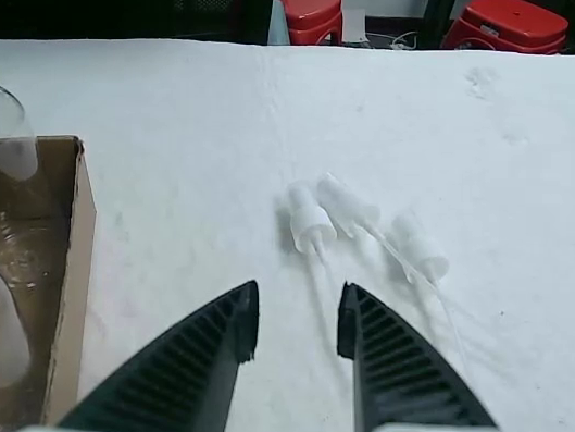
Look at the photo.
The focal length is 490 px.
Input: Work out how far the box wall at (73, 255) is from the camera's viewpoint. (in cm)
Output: The box wall at (73, 255) sits about 22.9 cm away.
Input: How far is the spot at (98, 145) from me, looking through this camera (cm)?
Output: Looks like 36.8 cm.
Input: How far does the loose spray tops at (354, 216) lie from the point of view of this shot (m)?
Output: Roughly 0.327 m.
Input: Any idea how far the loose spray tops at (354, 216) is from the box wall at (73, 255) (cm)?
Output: approx 17.6 cm
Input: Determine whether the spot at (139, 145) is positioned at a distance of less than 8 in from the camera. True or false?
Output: false
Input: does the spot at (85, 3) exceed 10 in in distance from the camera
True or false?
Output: true
